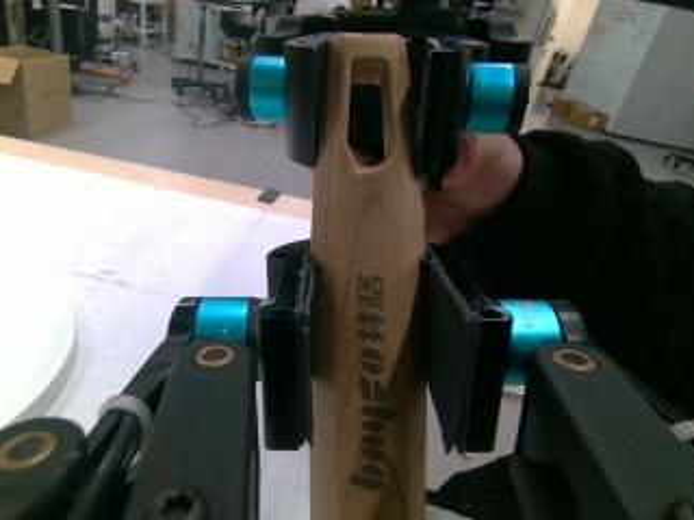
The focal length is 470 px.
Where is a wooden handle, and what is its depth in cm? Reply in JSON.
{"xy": [367, 217], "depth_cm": 8.4}
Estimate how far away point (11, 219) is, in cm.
42.5
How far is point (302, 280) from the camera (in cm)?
8.0
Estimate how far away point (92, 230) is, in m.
0.432
